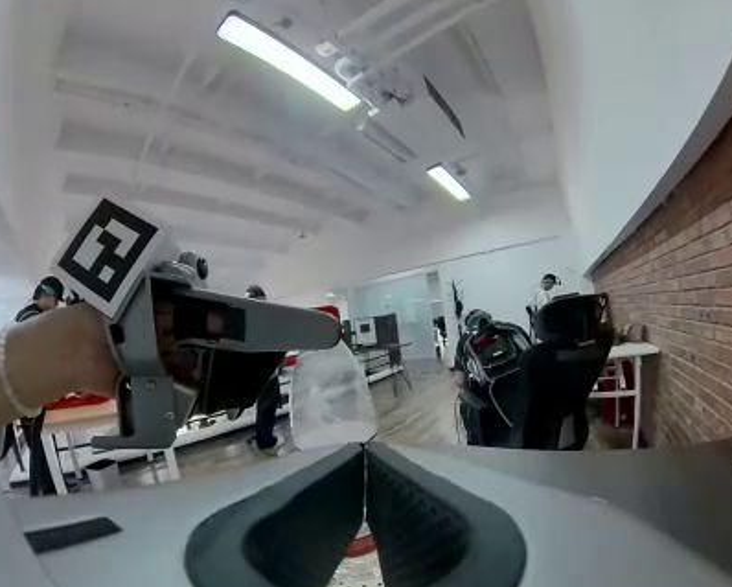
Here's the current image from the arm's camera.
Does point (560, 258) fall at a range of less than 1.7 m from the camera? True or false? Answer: false
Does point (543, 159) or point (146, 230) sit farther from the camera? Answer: point (543, 159)
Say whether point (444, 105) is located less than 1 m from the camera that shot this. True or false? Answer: false
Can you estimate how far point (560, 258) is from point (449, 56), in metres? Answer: 3.38
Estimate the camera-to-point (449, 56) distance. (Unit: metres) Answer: 1.95
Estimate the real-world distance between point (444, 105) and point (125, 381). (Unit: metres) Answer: 2.81
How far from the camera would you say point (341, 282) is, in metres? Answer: 5.96
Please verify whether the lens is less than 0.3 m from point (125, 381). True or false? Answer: true
